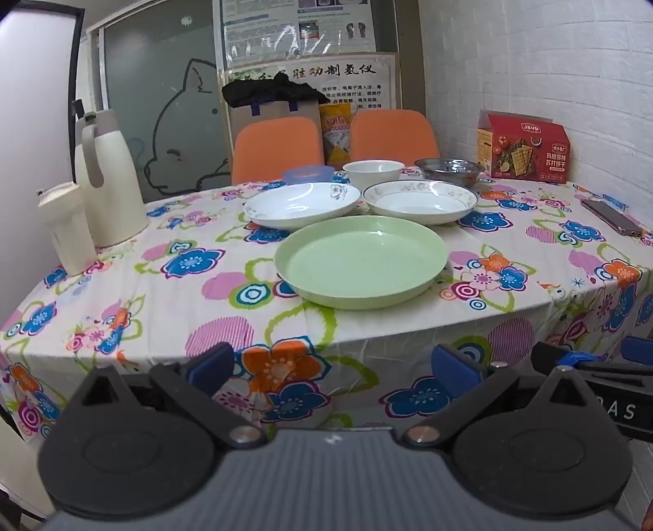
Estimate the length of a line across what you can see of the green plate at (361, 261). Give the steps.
Physical size ~ 17.3 cm
Opposite edges: (275, 265), (448, 260)
Size in the image = sqrt((448 - 275)**2 + (265 - 260)**2) = 173 px
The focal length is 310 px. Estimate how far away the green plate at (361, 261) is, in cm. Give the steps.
Distance = focal length * physical size / size in the image = 310 * 17.3 / 173 = 31.0 cm
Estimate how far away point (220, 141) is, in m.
1.486
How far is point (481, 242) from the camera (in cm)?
34.1
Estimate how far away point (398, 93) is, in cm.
140.8
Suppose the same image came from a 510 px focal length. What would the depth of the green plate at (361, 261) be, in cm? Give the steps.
Distance = focal length * physical size / size in the image = 510 * 17.3 / 173 = 51.0 cm
